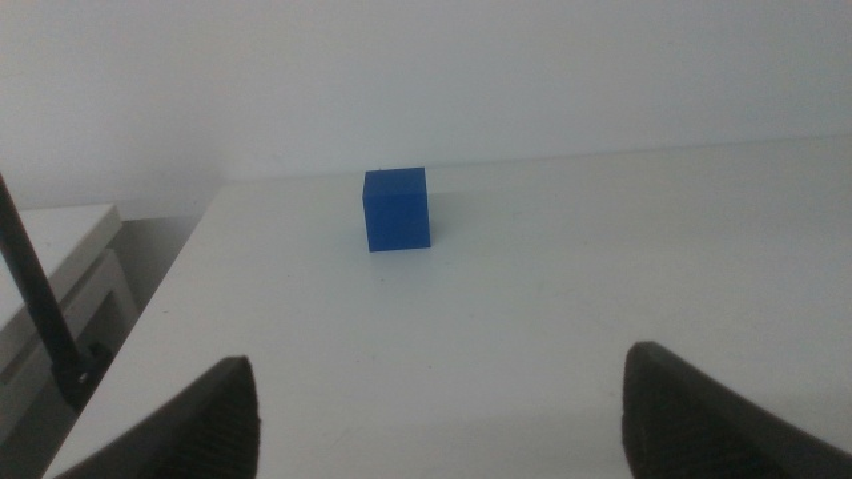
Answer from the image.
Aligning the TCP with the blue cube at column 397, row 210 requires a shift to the left.
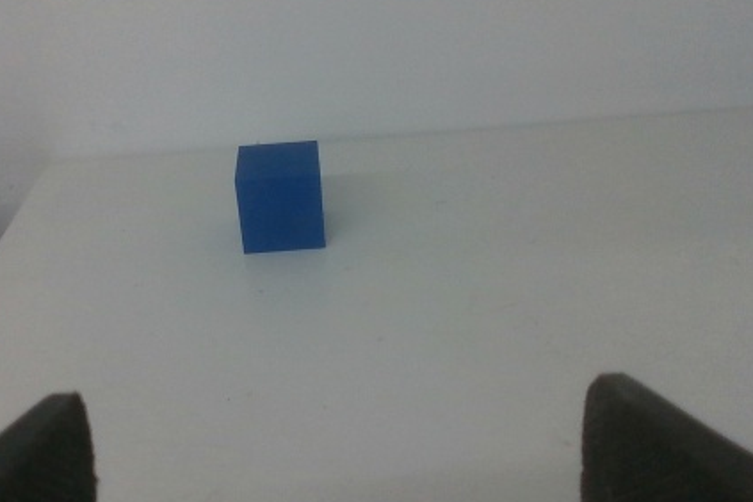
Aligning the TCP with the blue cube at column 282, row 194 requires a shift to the left.
